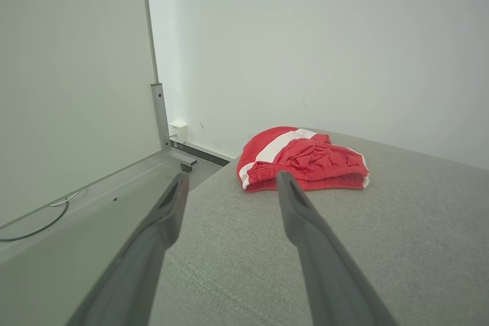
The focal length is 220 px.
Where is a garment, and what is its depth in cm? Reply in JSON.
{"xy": [302, 159], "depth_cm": 37.1}
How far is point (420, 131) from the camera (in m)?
0.581
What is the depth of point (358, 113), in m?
0.649
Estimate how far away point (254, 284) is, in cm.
23.2
